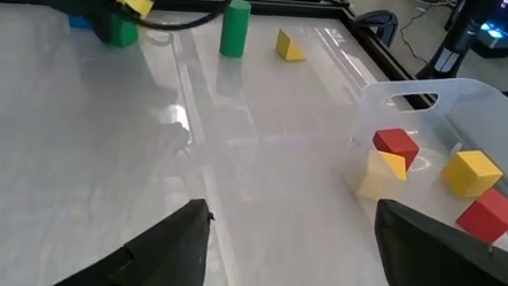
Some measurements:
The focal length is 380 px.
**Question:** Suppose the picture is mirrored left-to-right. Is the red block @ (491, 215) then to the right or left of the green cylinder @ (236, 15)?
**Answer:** left

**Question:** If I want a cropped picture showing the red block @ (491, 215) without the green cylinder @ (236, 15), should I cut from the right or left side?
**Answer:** left

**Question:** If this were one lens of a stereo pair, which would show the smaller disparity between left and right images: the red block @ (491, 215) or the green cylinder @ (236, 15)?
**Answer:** the green cylinder

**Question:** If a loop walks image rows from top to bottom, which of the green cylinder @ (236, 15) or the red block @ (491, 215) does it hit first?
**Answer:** the green cylinder

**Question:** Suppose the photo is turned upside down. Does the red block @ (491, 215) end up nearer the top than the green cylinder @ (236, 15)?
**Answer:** yes

